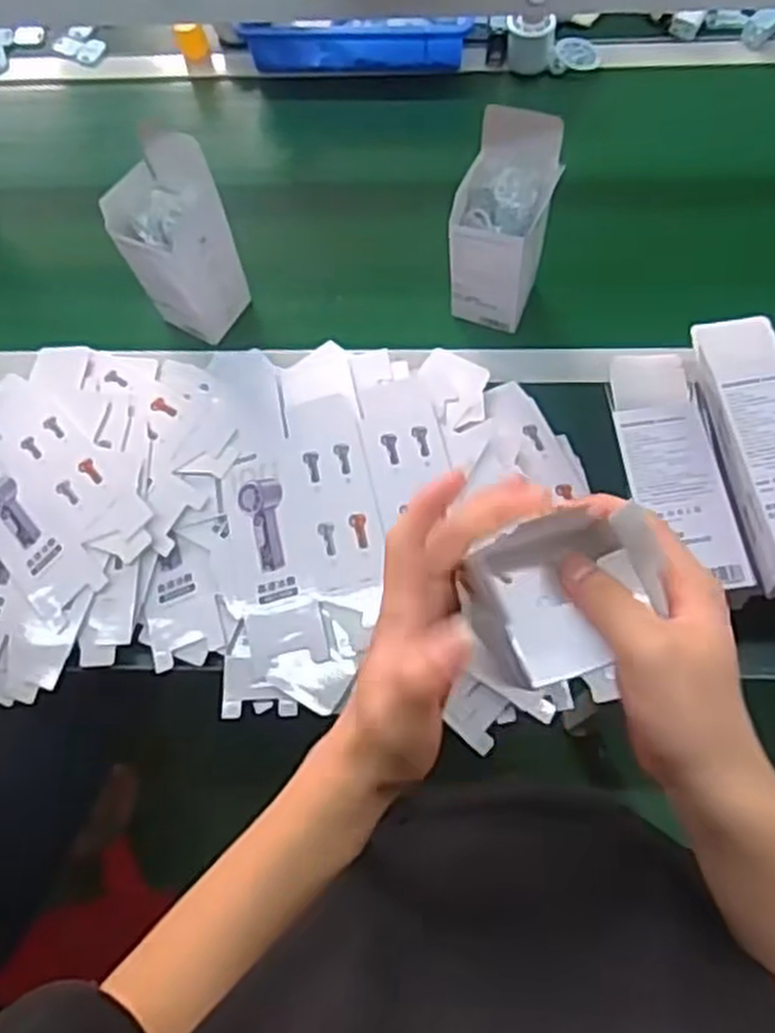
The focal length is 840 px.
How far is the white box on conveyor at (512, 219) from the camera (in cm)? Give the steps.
Endpoints: (527, 110), (474, 324)
True span ≈ 21.3 cm
Span in the image = √((527 - 474)² + (324 - 110)²) = 220 px
Distance from the camera = focal length × true span / span in the image = 840 × 21.3 / 220 = 81.3 cm
